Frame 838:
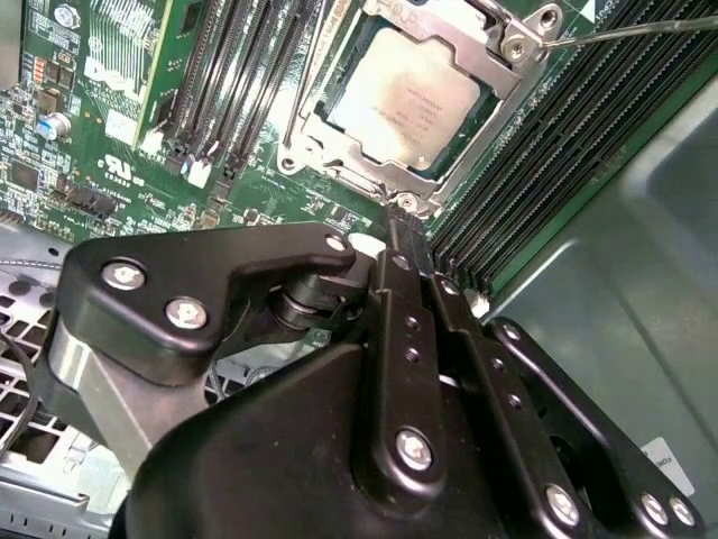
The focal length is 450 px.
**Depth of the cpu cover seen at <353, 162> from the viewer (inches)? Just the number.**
7.0

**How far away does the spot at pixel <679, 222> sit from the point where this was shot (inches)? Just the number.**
5.9

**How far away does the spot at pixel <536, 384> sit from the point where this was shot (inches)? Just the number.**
4.3

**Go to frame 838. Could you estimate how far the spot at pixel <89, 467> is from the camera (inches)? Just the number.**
7.5

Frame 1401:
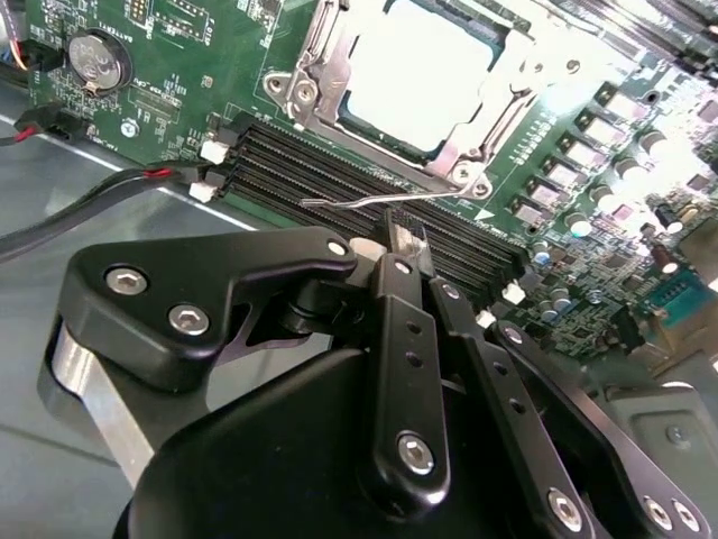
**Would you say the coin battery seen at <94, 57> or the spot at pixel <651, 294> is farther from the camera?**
spot at pixel <651, 294>

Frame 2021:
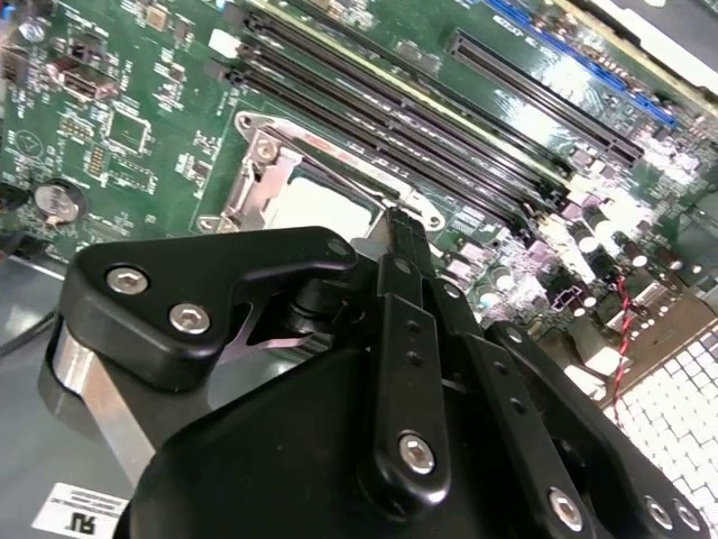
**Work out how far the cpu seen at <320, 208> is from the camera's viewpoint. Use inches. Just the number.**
7.8

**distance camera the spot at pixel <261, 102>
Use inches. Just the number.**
7.2

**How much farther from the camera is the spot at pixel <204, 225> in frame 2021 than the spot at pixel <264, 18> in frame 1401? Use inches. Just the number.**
2.3

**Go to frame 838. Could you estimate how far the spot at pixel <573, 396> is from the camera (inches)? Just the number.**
4.2

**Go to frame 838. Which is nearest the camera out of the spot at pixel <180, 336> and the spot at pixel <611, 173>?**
spot at pixel <180, 336>

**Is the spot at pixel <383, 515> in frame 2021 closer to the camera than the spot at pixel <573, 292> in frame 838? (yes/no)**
yes

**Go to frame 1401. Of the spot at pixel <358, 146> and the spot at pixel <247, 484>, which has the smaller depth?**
spot at pixel <247, 484>

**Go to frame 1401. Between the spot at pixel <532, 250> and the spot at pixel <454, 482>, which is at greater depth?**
spot at pixel <532, 250>

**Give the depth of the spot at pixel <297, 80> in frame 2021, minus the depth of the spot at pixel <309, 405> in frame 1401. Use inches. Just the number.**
3.9

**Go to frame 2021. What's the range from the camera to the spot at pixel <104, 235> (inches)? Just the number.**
8.8

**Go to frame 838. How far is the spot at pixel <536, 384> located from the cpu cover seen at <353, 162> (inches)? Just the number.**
4.3

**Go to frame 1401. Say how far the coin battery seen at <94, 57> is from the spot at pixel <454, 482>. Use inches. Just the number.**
7.5

